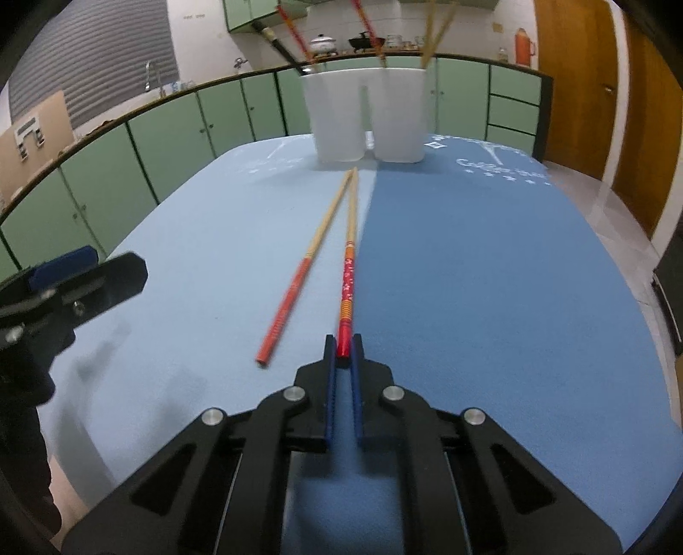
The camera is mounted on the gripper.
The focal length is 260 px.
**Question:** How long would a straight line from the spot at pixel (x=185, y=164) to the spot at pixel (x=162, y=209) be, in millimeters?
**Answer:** about 1310 millimeters

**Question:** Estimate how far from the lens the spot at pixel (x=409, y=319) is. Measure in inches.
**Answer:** about 5.5 inches

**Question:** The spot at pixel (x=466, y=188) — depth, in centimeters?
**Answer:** about 24.0 centimeters

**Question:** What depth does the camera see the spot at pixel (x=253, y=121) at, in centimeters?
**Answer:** about 166.0 centimeters

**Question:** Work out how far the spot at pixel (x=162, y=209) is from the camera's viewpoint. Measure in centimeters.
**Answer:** about 30.6 centimeters

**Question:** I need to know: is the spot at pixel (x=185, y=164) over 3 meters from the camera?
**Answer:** no

